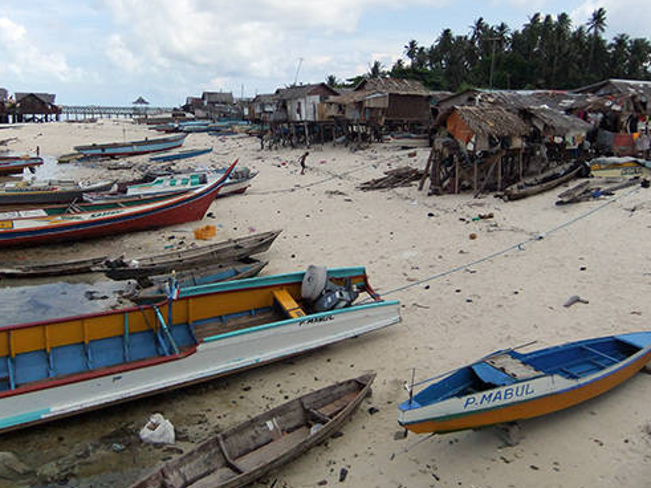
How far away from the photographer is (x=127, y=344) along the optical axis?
8.00 metres

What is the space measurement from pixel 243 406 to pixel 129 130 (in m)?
67.3

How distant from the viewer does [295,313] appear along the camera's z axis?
8.54 m

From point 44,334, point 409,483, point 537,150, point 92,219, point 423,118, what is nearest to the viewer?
point 409,483

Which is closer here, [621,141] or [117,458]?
[117,458]

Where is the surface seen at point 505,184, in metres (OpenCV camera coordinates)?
(6.56, -2.16, 18.92)

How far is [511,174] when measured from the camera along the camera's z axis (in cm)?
1921

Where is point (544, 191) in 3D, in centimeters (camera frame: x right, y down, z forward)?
(726, -175, 1733)

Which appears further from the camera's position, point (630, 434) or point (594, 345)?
point (594, 345)

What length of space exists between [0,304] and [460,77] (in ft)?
172

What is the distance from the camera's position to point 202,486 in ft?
18.3

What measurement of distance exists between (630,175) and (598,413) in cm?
1400

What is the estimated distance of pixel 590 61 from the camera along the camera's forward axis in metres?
47.8

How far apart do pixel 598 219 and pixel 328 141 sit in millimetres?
27720

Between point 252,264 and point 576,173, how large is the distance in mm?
12730

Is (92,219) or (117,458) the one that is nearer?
(117,458)

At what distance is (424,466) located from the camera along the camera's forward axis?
5.93m

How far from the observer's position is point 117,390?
6.97m

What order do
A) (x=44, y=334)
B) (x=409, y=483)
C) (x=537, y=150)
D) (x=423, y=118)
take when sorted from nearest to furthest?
(x=409, y=483) < (x=44, y=334) < (x=537, y=150) < (x=423, y=118)

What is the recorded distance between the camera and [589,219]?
46.4ft

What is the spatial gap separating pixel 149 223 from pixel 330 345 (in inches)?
419

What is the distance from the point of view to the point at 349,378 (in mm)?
7946

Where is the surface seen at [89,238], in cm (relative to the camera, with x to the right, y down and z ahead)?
(-793, -20, 1669)
